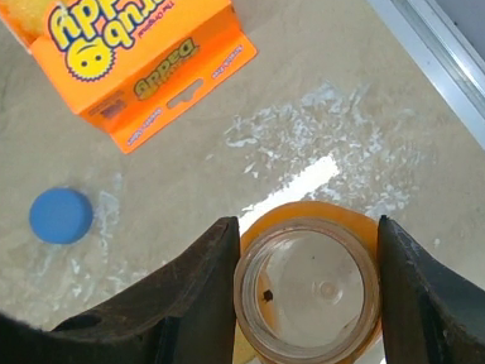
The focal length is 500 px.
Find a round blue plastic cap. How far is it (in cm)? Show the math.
Position in the image: (61, 214)
Edges: (29, 215), (92, 215)
Apparent span = 92 - 29 = 63 px
Actual span ~ 3.5 cm
Depth = focal length * actual span / apparent span = 500 * 3.5 / 63 = 27.8 cm
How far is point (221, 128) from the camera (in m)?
0.302
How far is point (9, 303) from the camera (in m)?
0.287
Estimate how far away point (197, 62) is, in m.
0.296
